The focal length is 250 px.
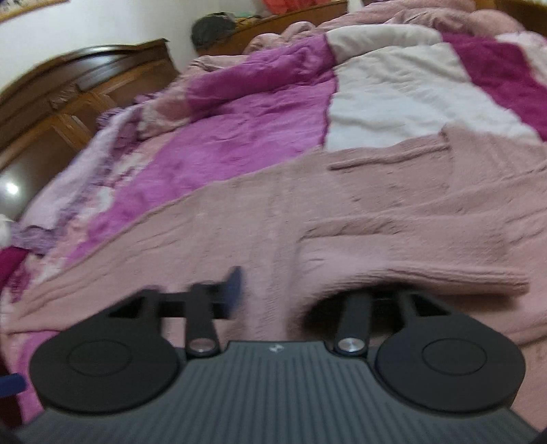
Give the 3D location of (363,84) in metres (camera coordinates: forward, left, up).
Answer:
(0.432, -0.166, 0.246)

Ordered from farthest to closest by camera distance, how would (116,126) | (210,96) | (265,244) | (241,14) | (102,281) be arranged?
1. (241,14)
2. (116,126)
3. (210,96)
4. (102,281)
5. (265,244)

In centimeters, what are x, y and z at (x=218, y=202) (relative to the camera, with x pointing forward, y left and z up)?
(26.8, 6.4, 0.9)

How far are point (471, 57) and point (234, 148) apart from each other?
0.502 m

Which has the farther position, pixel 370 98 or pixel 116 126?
pixel 116 126

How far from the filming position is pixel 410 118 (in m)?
0.277

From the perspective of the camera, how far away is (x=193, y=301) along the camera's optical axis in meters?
0.078

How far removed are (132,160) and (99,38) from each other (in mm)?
1330

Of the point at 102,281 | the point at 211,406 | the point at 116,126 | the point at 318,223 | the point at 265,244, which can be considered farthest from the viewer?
the point at 116,126

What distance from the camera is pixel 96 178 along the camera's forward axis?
1.907ft

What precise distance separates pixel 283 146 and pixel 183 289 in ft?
0.770

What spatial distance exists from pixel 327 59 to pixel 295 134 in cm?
30.5

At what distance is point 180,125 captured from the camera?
25.67 inches

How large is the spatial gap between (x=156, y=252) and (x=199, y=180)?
0.449 feet

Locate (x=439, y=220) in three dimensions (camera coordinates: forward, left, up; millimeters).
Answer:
(143, -107, -6)

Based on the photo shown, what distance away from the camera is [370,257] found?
12.4 centimetres

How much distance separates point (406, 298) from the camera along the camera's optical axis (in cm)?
7.4

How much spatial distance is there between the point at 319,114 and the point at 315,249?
0.966 feet

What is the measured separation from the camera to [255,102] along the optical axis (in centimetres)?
53.0

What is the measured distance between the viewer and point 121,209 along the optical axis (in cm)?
38.3

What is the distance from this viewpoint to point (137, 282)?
8.23 inches

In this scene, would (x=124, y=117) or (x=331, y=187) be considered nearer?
(x=331, y=187)

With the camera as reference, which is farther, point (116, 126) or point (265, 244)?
point (116, 126)
